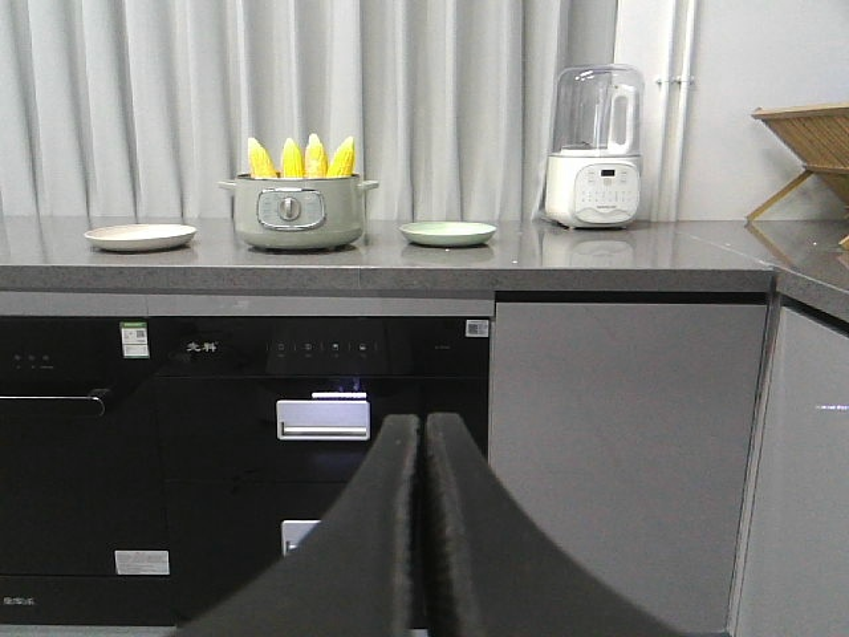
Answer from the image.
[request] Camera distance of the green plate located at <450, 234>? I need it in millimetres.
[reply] Looks like 1337 millimetres.
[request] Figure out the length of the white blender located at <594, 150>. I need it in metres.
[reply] Approximately 0.361 metres.
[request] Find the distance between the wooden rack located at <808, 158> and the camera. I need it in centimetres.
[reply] The wooden rack located at <808, 158> sits about 157.4 centimetres away.
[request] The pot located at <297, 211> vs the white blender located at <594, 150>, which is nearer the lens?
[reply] The pot, I think.
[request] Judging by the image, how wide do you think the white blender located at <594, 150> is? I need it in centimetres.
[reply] 20.8 centimetres
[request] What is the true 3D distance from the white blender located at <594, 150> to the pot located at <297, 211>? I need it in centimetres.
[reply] Approximately 71.0 centimetres.
